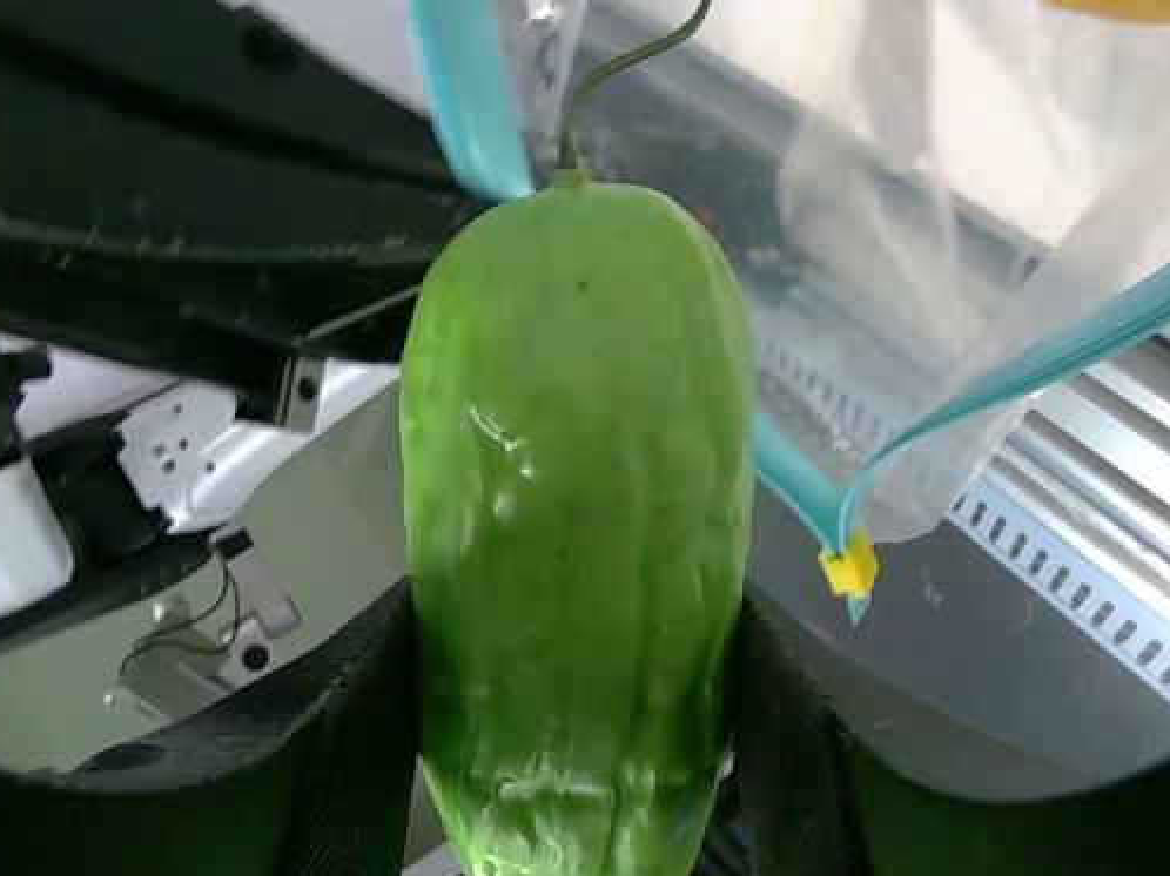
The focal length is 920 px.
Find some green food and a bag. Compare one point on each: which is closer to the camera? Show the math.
Green food: pixel (581, 362), depth ≈ 11.0 cm
Bag: pixel (992, 182), depth ≈ 33.3 cm
Depths: 11.0 < 33.3
Answer: green food
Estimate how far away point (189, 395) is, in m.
0.468
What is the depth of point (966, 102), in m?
0.325
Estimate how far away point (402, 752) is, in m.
0.126
